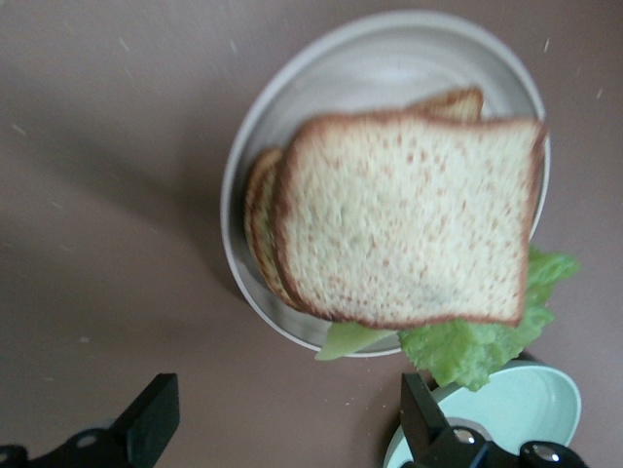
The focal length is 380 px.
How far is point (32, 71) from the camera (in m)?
0.17
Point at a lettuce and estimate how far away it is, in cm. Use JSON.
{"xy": [477, 342], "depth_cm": 18.4}
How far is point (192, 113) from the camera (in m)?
0.19
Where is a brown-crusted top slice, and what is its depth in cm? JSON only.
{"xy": [409, 225], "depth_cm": 14.7}
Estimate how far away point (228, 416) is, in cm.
28.1
